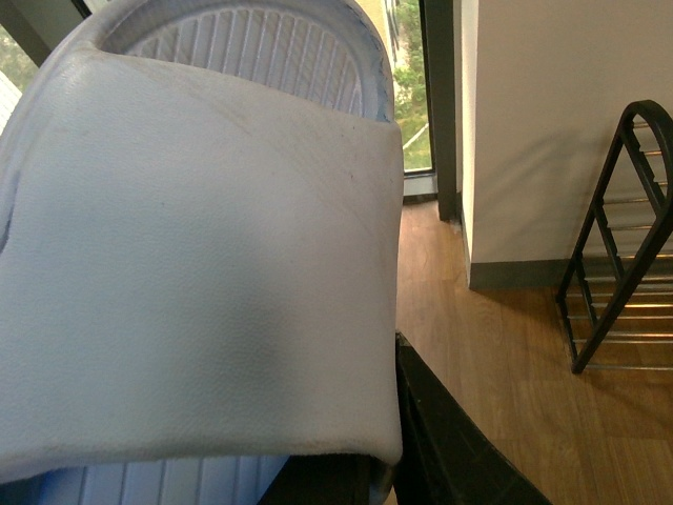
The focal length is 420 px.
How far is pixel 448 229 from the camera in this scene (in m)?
0.986

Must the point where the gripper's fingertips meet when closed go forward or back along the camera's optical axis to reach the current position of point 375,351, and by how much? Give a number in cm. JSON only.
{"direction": "back", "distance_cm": 2.9}

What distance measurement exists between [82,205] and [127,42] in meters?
0.051

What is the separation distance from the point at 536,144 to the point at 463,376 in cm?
42.6

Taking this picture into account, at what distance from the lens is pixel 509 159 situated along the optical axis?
2.120 feet

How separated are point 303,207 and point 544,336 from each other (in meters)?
0.837

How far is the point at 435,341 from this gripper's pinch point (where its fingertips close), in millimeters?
769

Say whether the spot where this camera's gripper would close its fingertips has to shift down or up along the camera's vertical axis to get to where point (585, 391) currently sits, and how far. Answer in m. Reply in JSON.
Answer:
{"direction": "down", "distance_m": 0.210}

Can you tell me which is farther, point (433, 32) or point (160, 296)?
point (433, 32)

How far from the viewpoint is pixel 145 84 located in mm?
71

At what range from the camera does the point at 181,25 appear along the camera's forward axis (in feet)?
0.331

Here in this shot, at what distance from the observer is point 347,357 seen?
68 mm

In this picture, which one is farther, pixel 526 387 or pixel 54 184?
pixel 526 387

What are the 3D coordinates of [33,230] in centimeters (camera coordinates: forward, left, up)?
(6.3, 4.6, 0.4)

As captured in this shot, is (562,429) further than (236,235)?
Yes

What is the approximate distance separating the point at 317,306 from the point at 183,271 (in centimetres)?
2.1

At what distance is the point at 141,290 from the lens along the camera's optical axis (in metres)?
0.061

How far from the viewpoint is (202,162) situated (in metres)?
0.067

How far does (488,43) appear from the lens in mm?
518

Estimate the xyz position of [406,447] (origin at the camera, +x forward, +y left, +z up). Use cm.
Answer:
(6.7, -1.1, -3.0)

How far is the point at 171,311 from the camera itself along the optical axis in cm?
6.0

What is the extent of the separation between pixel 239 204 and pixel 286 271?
0.51 inches

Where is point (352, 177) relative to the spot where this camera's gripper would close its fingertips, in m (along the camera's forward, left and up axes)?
(-0.023, 0.006, 0.037)

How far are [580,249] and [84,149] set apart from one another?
801mm

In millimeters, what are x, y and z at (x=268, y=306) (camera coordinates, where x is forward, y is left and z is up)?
(63, 10, -7)
